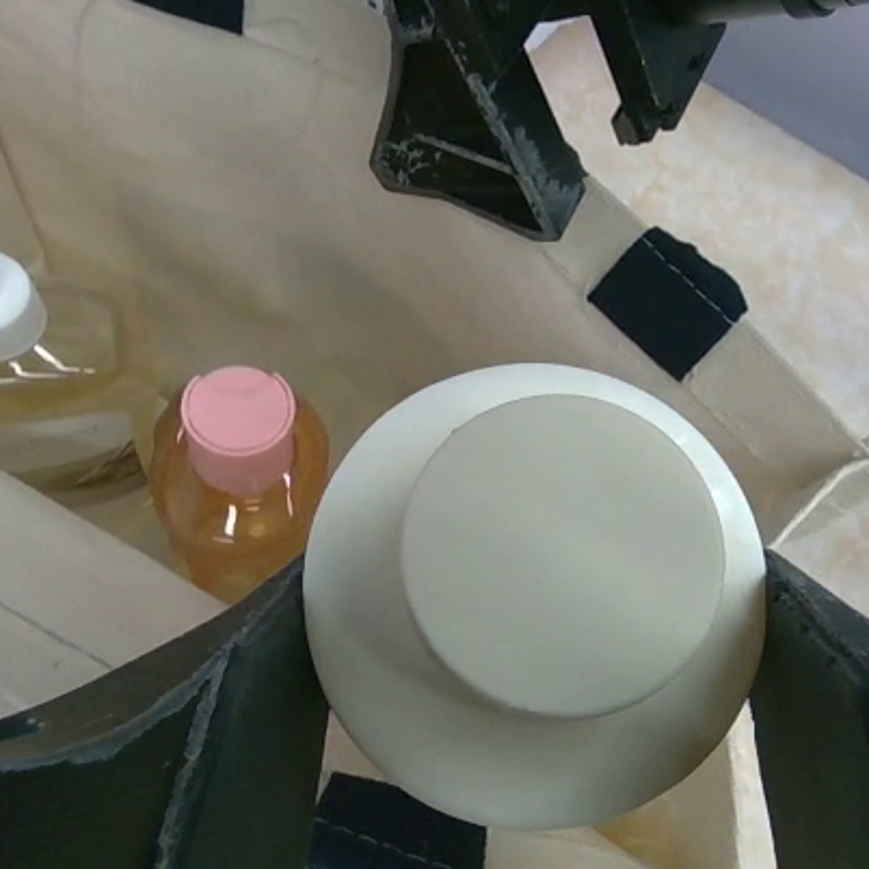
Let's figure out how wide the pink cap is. about 2.9 cm
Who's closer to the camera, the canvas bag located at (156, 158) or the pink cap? the pink cap
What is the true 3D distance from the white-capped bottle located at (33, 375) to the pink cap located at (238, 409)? about 8.9 cm
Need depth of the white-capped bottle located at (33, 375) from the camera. about 27.0 cm
